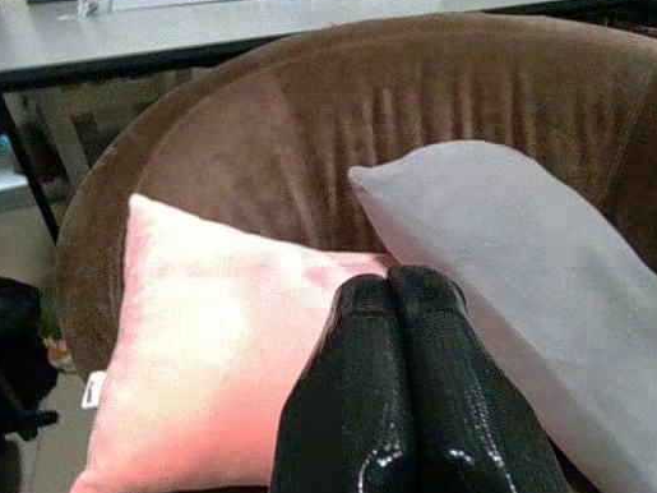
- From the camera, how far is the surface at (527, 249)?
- 472 mm.
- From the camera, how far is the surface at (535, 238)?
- 476 mm.
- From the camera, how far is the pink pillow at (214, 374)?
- 439 mm.
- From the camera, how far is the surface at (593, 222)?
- 498 mm.
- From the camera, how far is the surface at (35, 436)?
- 1054 mm.
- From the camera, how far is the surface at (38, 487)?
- 962 mm.
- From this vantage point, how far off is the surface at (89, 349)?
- 514 mm.
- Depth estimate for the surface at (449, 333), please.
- 69 mm.
